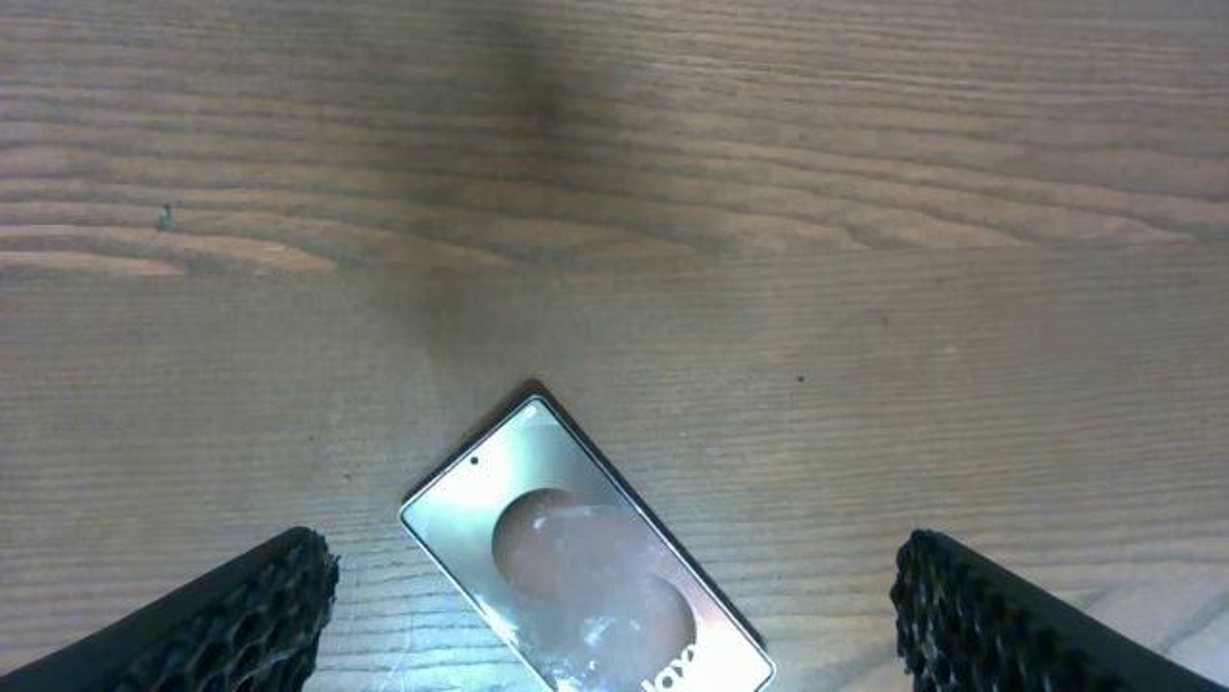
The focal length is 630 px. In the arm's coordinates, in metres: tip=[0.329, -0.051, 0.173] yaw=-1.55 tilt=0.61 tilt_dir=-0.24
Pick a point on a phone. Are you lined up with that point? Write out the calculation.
Phone: pixel (527, 518)
Where the gripper would land if it went straight down: (544, 480)
Gap right in the image ~ -0.006 m
Gap up in the image ~ -0.016 m
Image right, in the arm's axes = (cos(yaw), sin(yaw)) = (cos(-1.55), sin(-1.55)) = (0.021, -1.000)
Image up, in the arm's axes = (-sin(yaw), cos(yaw)) = (1.000, 0.021)
Move = gap right * image right + gap up * image up = -0.006 * (0.021, -1.000) + (-0.016) * (1.000, 0.021) = (-0.016, 0.006) m
New position = tip + move = (0.329, -0.051) + (-0.016, 0.006) = (0.313, -0.045) m
Distance to move = sqrt((-0.016)**2 + 0.006**2) = 0.017 m
Lined up (within 0.02 m)? 0.017 < 0.02, so yes
